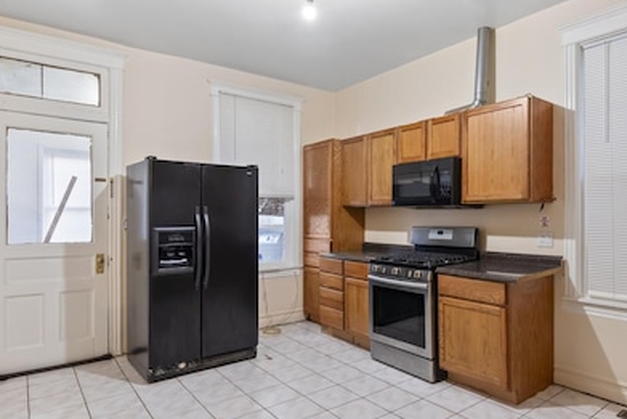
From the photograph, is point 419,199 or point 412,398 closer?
point 412,398

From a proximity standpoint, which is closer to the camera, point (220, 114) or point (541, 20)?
point (541, 20)

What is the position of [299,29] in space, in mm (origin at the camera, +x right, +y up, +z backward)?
(-91, 1529, -3814)

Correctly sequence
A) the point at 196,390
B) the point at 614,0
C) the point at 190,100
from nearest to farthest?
the point at 614,0
the point at 196,390
the point at 190,100

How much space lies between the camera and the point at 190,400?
129 inches

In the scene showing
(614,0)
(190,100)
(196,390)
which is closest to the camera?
(614,0)

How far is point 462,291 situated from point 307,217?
8.59 feet

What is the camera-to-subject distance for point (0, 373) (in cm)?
394

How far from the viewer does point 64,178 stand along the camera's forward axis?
4205mm

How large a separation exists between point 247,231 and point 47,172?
1715 mm

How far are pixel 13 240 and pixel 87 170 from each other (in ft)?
2.53

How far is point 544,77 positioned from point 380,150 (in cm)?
175

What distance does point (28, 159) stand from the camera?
13.4ft

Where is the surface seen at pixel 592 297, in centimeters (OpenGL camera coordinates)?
(199, -63, -282)

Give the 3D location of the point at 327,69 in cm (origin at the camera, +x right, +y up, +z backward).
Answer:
(19, 153, -484)

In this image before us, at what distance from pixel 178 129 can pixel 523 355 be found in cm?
378

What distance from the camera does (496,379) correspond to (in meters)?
2.79

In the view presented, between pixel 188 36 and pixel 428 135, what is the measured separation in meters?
2.29

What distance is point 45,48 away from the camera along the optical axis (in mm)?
4116

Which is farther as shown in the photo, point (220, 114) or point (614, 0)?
point (220, 114)

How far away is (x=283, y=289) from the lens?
5.21m

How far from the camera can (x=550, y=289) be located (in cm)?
303

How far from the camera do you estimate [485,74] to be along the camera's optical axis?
349cm
